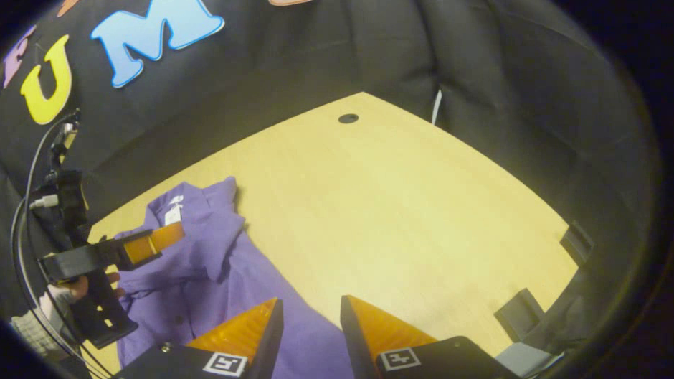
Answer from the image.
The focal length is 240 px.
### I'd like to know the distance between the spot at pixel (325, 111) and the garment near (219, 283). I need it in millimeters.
The segment joining the spot at pixel (325, 111) and the garment near (219, 283) has a length of 596 millimetres.

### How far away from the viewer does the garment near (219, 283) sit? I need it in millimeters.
The estimated depth of the garment near (219, 283) from the camera is 279 millimetres.

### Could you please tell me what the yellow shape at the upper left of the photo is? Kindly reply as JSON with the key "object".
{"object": "letter U"}

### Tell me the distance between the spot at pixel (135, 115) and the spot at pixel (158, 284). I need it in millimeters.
Measured in 3D, the distance from the spot at pixel (135, 115) to the spot at pixel (158, 284) is 535 millimetres.

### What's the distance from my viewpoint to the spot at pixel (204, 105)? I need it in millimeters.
As far as I can tell, the spot at pixel (204, 105) is 533 millimetres from the camera.

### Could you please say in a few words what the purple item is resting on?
On the wooden table

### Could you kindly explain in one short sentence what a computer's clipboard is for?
It temporarily holds copied or cut data so that it can be pasted elsewhere.

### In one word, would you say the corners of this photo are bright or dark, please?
Dark

